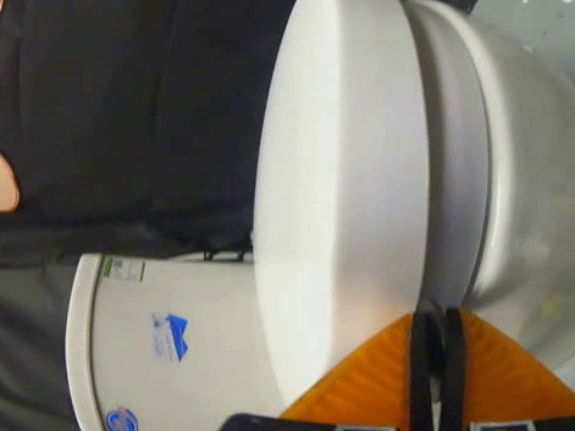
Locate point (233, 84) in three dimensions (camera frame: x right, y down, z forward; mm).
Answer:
(-127, -299, 794)

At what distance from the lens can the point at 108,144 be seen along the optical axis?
848 mm

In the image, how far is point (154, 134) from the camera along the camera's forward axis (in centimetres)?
85.8

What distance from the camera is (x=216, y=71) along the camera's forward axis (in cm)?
76.1

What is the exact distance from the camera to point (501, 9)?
1.719 ft

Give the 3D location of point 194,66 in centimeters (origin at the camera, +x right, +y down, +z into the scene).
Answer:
(-20.6, -32.1, 74.0)

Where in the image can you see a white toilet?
[523,183]

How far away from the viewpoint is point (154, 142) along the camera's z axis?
2.872ft

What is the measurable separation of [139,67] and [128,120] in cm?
14.3

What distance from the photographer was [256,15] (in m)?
0.672

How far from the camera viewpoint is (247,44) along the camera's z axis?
2.370 feet

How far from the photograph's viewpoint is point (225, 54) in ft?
2.400

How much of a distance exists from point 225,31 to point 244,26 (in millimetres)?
39
